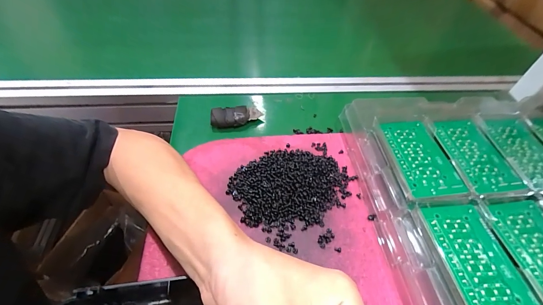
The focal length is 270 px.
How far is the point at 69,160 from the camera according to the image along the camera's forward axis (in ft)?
0.831

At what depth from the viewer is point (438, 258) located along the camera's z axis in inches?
9.23

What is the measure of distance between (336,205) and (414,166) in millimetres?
94

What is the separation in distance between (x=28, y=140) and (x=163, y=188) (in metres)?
0.127

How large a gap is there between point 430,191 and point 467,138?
0.112 metres

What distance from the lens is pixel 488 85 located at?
48.8 cm

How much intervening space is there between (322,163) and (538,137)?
27.3cm

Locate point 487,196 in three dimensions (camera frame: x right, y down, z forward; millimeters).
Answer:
(222, 45, 280)

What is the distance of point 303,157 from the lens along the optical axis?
1.095 ft

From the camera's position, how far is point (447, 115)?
359mm

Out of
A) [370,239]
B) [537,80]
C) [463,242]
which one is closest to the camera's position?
[463,242]

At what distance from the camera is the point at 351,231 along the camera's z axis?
0.938ft

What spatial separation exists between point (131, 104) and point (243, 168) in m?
0.240

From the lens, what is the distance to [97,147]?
27.3 cm

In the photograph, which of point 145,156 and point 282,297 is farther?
point 145,156

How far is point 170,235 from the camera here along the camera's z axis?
206mm

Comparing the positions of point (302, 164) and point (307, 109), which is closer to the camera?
point (302, 164)

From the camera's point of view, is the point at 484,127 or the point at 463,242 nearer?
the point at 463,242

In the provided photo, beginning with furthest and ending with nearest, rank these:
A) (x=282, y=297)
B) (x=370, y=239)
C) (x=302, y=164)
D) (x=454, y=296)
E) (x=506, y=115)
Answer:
(x=506, y=115)
(x=302, y=164)
(x=370, y=239)
(x=454, y=296)
(x=282, y=297)

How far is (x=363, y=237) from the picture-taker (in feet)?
0.928

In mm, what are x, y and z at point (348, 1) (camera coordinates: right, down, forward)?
(288, -566, 1040)

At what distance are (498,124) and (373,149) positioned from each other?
0.179 meters

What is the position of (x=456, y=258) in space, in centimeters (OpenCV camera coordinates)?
(15.9, 9.2, 23.4)
